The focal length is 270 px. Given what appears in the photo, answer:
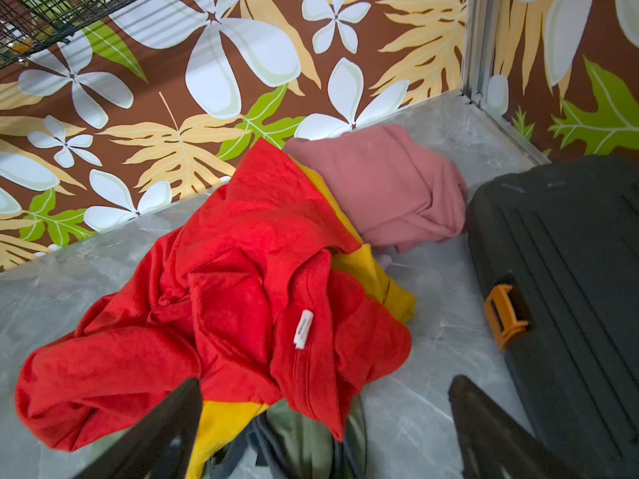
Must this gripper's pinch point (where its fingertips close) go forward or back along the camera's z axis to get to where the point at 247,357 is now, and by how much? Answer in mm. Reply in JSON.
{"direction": "forward", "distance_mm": 125}

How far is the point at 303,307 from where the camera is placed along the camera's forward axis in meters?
0.22

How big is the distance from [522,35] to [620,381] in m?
0.41

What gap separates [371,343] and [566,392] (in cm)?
12.4

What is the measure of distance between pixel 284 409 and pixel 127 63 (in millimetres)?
498

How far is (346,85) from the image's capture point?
47.3 cm

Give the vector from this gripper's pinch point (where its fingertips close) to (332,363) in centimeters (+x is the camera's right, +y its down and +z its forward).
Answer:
(1.0, 4.0, 11.4)

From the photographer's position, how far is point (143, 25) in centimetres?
37.9

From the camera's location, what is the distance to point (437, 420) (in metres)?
0.23

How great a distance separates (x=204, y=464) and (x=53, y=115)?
544mm

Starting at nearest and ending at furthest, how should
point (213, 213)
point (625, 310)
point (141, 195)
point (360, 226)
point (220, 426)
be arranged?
point (625, 310)
point (220, 426)
point (213, 213)
point (360, 226)
point (141, 195)

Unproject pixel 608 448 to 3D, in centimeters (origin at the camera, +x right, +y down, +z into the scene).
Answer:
(15.6, 10.6, 14.3)

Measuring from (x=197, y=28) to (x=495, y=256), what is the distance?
18.49 inches

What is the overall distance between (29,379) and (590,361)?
0.40 meters

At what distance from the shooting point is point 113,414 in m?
0.23

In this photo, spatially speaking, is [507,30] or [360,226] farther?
[507,30]

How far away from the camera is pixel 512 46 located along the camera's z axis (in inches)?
15.39

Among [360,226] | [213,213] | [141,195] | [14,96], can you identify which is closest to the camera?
[213,213]

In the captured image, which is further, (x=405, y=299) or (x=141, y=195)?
(x=141, y=195)

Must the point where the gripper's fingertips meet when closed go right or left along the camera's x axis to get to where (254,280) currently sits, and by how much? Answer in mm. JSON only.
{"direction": "left", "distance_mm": 57}

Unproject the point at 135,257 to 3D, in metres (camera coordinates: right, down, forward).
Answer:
(-0.335, 0.031, 0.498)

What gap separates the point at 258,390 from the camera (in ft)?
0.72

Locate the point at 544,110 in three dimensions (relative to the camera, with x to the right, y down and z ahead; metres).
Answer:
(0.312, -0.167, 0.366)

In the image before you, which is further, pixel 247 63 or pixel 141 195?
pixel 141 195

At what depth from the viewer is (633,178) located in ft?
0.70

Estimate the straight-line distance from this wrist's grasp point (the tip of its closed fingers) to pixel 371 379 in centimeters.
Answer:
14.8

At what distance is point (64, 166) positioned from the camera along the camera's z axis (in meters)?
0.51
